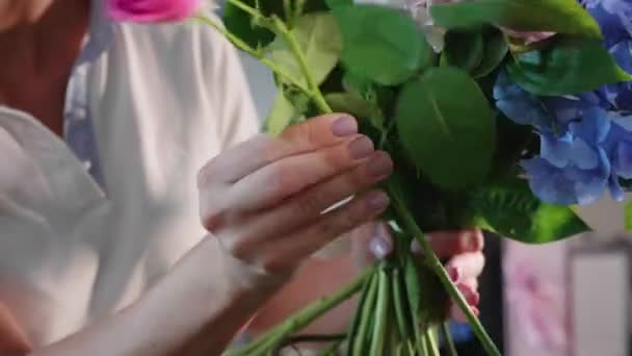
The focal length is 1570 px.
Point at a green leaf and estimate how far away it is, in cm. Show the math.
Pixel: (447, 127)
Edge pixels: (427, 71), (468, 185)
Span in the image = sqrt((468 - 427)^2 + (185 - 71)^2) = 121 px
True span ≈ 6.3 cm
Depth = focal length * true span / span in the image = 1570 * 6.3 / 121 = 81.7 cm
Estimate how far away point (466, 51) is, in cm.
82.1
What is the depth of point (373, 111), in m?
0.855
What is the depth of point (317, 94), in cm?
83.2
